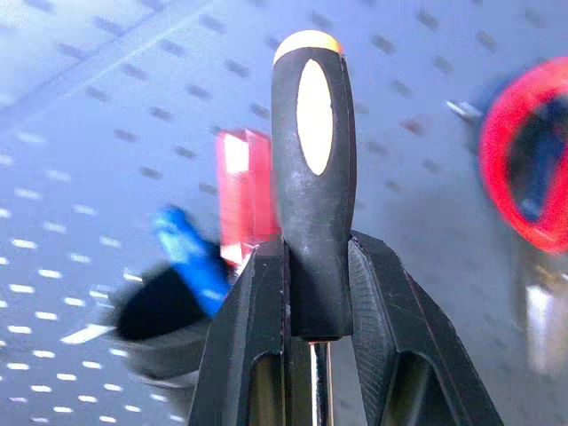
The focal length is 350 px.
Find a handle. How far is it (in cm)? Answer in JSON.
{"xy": [312, 102], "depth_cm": 9.3}
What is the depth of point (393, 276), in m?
0.07
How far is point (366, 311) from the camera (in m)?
0.07
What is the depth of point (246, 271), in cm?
7.9
